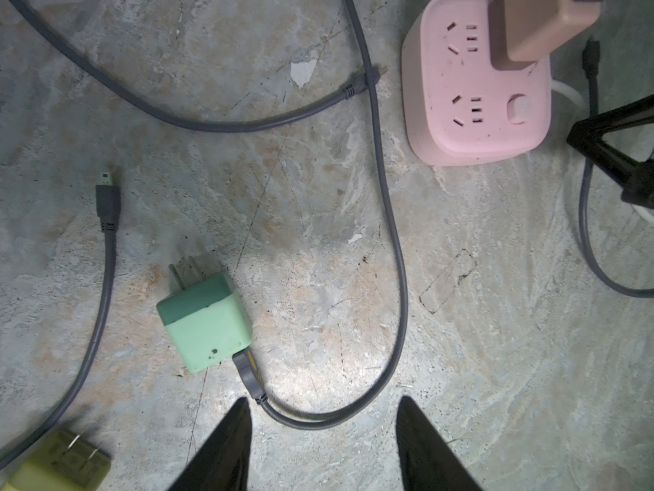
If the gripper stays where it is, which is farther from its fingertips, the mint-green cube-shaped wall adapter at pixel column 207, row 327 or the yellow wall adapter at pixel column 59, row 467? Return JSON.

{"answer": "yellow wall adapter"}

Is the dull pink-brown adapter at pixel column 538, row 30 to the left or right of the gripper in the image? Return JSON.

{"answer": "right"}

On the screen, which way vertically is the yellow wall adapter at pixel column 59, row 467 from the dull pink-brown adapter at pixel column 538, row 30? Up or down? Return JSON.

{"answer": "down"}

